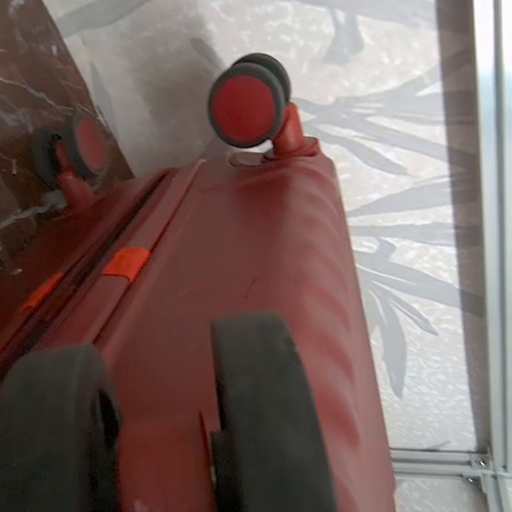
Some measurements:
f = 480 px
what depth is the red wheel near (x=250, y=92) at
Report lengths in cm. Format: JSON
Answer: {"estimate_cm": 31.6}
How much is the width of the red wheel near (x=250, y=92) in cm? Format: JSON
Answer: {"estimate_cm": 5.2}
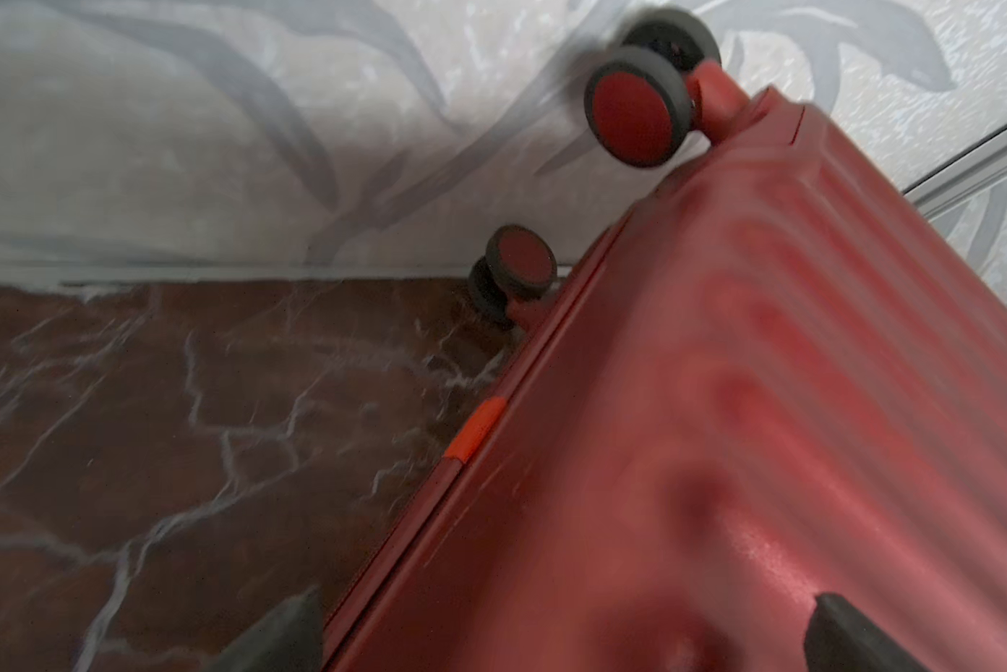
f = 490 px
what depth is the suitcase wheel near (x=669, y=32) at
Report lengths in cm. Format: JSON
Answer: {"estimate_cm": 25.1}
